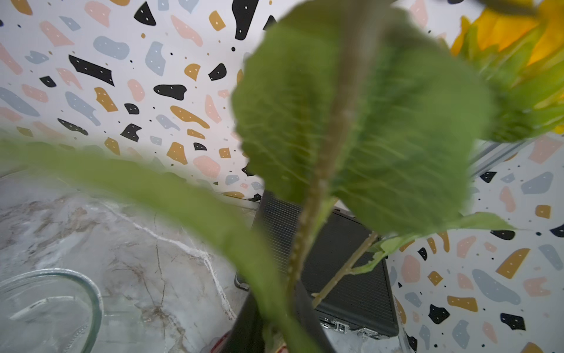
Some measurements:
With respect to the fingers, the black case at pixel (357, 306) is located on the right.
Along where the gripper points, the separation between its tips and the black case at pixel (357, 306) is 0.152 meters.
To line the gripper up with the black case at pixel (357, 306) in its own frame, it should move 0.137 meters to the right and 0.257 meters down.
